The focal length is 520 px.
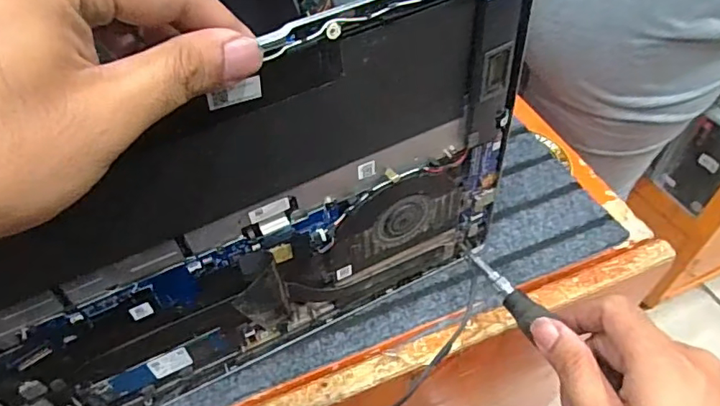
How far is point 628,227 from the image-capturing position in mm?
413

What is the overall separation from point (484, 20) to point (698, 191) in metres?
0.87

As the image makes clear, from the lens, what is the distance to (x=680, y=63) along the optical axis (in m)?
0.54

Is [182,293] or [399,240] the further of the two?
[399,240]

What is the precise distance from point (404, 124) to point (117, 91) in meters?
0.16

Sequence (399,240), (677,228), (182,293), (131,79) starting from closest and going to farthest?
(131,79) → (182,293) → (399,240) → (677,228)

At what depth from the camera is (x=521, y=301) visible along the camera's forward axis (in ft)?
1.10

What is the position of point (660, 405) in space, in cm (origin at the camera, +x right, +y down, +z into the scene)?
(13.5, 9.2, 25.0)

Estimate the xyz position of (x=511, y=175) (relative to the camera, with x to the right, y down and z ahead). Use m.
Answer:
(0.123, -0.023, 0.440)

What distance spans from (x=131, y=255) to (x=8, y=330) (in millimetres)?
65

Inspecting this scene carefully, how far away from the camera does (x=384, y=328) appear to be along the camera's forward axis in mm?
359

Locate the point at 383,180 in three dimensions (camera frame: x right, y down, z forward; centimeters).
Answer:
(1.2, -1.2, 28.5)

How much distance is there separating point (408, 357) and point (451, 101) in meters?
0.17

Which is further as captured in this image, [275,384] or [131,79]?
[275,384]

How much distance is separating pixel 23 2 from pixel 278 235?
0.17 m

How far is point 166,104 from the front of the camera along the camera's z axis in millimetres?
167

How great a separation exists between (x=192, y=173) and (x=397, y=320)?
0.19 m

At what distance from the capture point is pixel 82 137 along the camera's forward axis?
0.14 meters

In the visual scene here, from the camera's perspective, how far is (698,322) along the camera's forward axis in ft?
3.92

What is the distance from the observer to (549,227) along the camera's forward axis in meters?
0.41

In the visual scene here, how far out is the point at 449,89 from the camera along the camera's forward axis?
27.2cm

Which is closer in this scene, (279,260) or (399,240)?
(279,260)

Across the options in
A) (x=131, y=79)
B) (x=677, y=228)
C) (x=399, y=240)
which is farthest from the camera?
(x=677, y=228)
